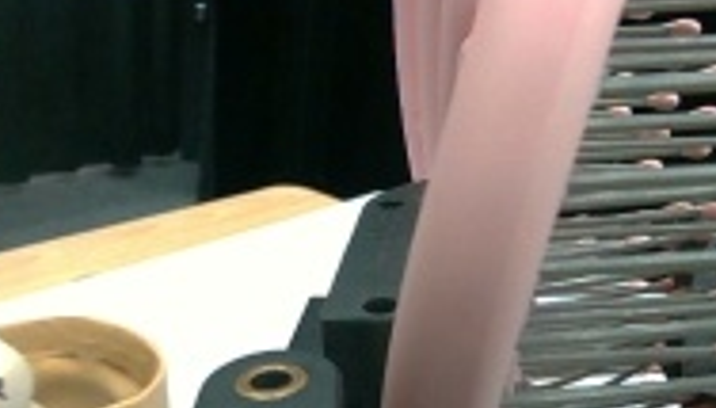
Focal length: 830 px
The range from the camera to the brush at (500, 211) is 0.06 metres.
The range from the camera to the spot at (382, 127) is 1.53 metres.
The range from the camera to the spot at (169, 142) is 2.66 metres.
